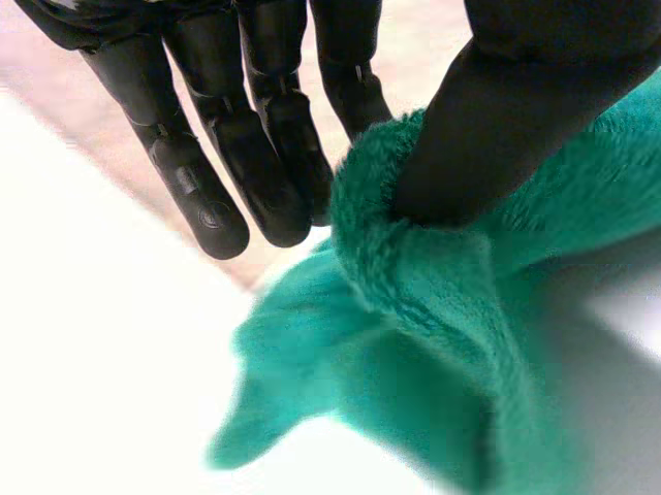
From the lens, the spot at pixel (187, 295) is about 49 cm away.
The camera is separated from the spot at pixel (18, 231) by 38 cm.
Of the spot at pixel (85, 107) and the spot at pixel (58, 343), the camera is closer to the spot at pixel (58, 343).
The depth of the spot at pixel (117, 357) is 35 cm.
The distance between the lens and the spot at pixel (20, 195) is 42 cm.
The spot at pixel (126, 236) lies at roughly 51 cm from the camera.
